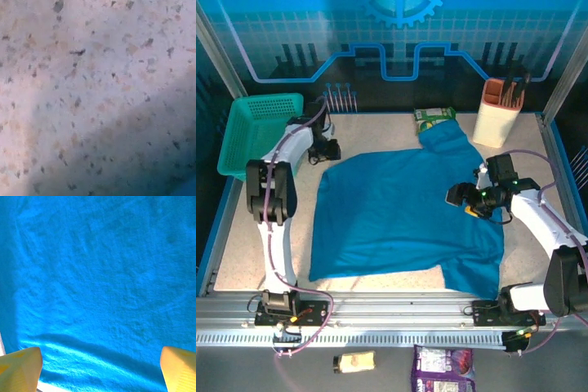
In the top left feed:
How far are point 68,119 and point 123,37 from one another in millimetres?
34

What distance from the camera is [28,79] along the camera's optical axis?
13.5 cm

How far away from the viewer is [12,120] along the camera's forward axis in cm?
13.6

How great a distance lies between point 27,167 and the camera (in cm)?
13.9

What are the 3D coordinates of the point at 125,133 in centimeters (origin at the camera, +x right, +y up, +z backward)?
(1.0, -1.3, -14.0)

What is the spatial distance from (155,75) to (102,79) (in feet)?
0.06

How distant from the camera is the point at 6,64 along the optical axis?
0.437ft

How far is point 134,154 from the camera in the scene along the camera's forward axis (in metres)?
0.14

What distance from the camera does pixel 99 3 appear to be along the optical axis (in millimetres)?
132

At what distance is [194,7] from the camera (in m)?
0.14

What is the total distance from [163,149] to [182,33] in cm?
4.2

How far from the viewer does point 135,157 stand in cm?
14.2

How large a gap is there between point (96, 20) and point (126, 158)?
0.05 metres

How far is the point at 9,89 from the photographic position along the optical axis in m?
0.14

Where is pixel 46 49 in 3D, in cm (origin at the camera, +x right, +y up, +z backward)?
(-1.7, 1.6, -13.3)

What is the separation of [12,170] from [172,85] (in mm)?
63

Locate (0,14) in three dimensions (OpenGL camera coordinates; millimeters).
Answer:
(-31, 27, -130)
